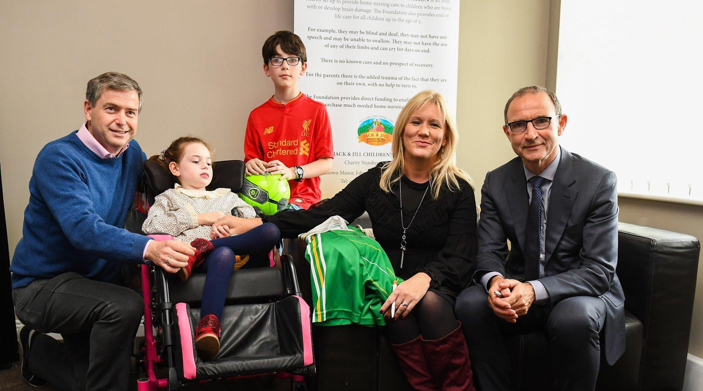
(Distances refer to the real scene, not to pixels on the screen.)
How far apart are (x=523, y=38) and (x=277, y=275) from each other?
9.54ft

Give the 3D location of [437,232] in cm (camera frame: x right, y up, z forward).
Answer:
(38, -16, 217)

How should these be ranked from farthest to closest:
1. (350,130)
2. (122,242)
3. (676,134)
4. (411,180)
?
(350,130)
(676,134)
(411,180)
(122,242)

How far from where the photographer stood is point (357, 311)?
6.24 ft

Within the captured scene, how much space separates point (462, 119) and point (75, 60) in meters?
2.72

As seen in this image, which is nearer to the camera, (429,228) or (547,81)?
(429,228)

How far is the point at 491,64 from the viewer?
3822mm

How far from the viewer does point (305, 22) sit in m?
3.18

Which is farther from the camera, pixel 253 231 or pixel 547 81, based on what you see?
pixel 547 81

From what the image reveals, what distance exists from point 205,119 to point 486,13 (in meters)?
2.27

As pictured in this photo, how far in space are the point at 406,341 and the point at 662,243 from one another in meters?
1.18

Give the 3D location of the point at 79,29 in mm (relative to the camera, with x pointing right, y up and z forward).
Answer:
(-1711, 1044, 3070)

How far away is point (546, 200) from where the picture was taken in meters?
2.09

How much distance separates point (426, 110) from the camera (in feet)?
7.22

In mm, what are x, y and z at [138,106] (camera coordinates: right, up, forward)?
(-951, 398, 2182)

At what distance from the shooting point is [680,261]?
2.09m

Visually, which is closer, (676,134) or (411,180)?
(411,180)

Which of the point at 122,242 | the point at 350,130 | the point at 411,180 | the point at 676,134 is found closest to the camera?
the point at 122,242

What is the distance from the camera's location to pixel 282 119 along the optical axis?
9.50 ft

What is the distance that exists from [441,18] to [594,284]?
7.29 feet

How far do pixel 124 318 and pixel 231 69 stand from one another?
1969 millimetres

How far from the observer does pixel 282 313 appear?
1927mm

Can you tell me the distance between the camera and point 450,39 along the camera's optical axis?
11.3 ft
